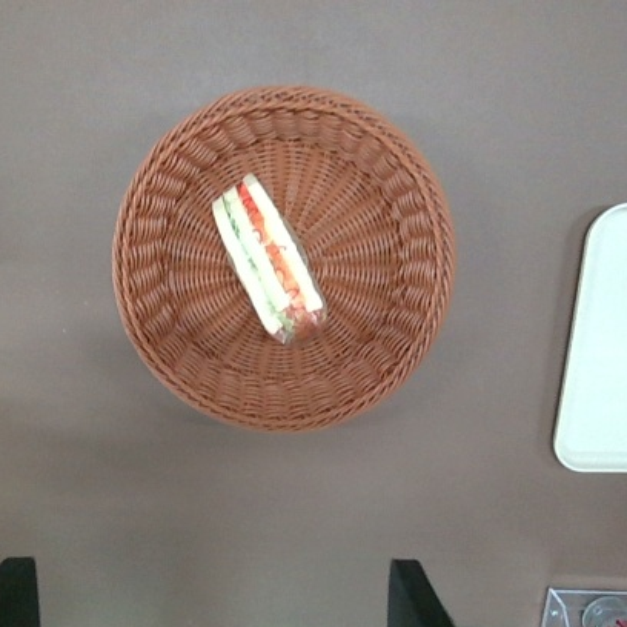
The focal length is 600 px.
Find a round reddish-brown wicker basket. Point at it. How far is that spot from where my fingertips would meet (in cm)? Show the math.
Where the fingertips would meet: pixel (218, 567), depth ≈ 16.3 cm
Round reddish-brown wicker basket: pixel (381, 277), depth ≈ 54.9 cm
Forward = object depth - fingertip depth = 54.9 - 16.3 = 38.6 cm
Right of the fingertips ≈ 12.2 cm
Down from the fingertips ≈ -14.4 cm
Total distance = √(forward² + right² + down²) = √(38.6² + 12.2² + (-14.4)²) = 43.0 cm
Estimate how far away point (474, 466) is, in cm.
61.7
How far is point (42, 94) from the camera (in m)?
0.522
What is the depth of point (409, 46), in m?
0.507
